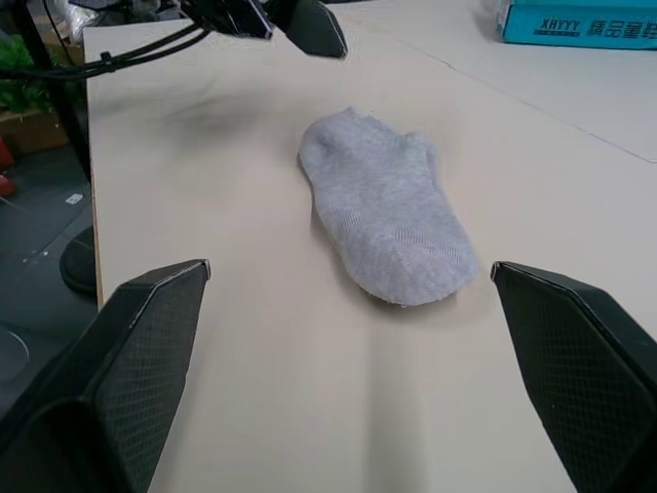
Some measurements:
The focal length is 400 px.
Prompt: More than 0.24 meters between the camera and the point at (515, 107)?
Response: Yes.

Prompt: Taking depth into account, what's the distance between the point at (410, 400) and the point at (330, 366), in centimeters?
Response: 3.5 centimeters.

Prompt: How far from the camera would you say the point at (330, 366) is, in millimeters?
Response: 172 millimeters.

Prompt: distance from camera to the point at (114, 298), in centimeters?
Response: 7.1 centimeters.

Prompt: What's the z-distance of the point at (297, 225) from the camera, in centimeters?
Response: 24.1 centimeters.

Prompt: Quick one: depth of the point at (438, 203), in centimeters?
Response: 22.3 centimeters.

